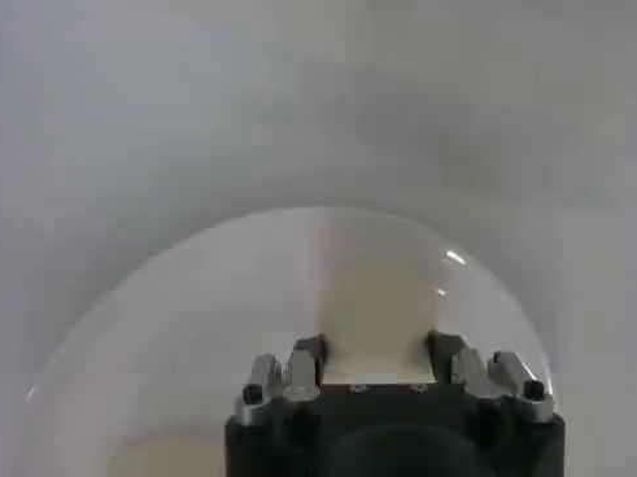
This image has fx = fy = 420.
### Taking depth into account, what's the distance between the spot at pixel column 299, row 224 and the spot at pixel column 313, row 202? Answer in a sentence.
Taking depth into account, the spot at pixel column 299, row 224 and the spot at pixel column 313, row 202 are 1.7 cm apart.

### What depth does the camera see the spot at pixel column 387, row 126 at? Answer in a sentence.
The camera depth at the spot at pixel column 387, row 126 is 26.3 cm.

### I'm wondering how far the spot at pixel column 39, row 218 is from the spot at pixel column 571, row 421. Answer in a sentence.
The distance from the spot at pixel column 571, row 421 to the spot at pixel column 39, row 218 is 35.6 cm.

### In three-dimensional space, how far apart are the spot at pixel column 174, row 287 and the spot at pixel column 135, row 379? Answer in a sentence.
A string stretched from the spot at pixel column 174, row 287 to the spot at pixel column 135, row 379 would measure 5.2 cm.

### What's the z-distance of the spot at pixel column 299, row 224 from the camera? Answer in a sentence.
The spot at pixel column 299, row 224 has a depth from the camera of 24.5 cm.

### I want to know how far the spot at pixel column 313, row 202 is from the camera. Answer in a sentence.
Looking through the camera, the spot at pixel column 313, row 202 is about 25.3 cm away.

